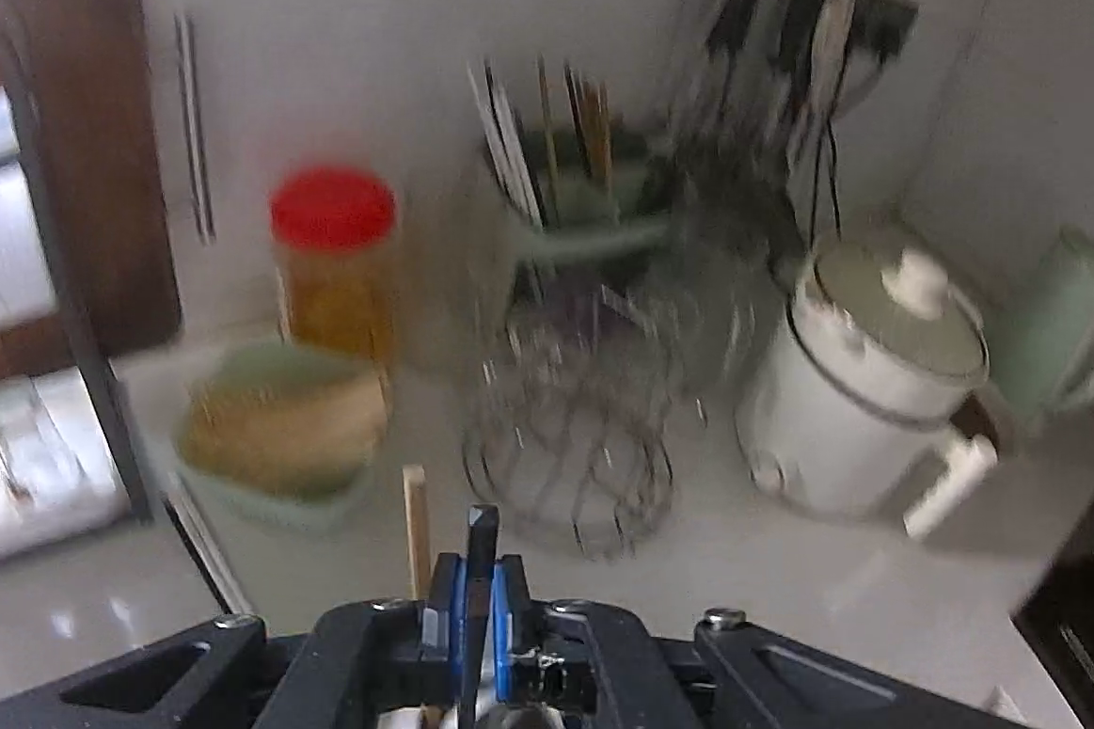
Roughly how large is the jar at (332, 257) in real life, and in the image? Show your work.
True size ≈ 14.4 cm
Opposite edges: (332, 167), (334, 350)
Size in pixels = √((334 − 332)² + (350 − 167)²) = 183 px
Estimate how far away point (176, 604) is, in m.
0.44
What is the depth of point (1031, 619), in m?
0.51
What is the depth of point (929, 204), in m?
0.97
